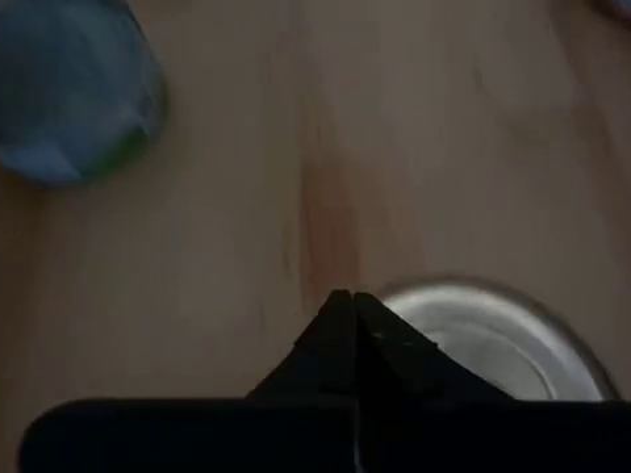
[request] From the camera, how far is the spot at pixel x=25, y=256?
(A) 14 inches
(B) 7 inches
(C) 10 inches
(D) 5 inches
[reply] B
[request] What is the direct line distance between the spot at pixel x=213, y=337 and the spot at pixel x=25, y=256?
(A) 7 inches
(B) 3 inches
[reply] B
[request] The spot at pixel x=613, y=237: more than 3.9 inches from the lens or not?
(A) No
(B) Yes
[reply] B
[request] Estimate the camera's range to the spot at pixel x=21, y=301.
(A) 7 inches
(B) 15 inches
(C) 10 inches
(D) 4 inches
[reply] A
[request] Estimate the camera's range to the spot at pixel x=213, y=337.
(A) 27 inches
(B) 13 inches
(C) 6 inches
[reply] C
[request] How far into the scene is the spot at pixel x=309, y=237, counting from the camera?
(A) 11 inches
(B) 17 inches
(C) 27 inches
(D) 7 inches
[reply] D
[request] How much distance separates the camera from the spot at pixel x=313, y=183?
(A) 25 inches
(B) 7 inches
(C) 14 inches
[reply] B
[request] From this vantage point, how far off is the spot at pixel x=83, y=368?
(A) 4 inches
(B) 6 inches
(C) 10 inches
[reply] B
